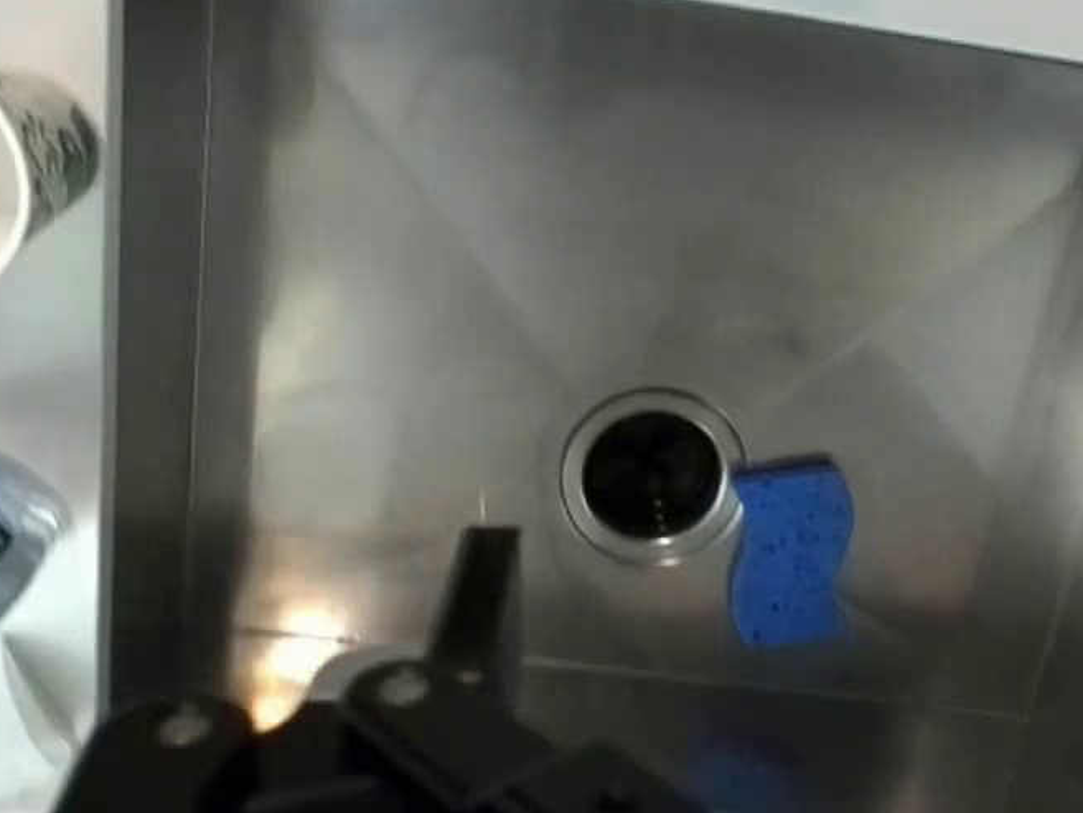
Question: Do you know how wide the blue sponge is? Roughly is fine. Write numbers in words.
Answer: Seven centimetres.

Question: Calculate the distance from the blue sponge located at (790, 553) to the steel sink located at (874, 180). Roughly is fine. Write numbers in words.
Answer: Twenty-three centimetres.

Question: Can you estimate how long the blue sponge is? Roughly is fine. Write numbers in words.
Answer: Twelve centimetres.

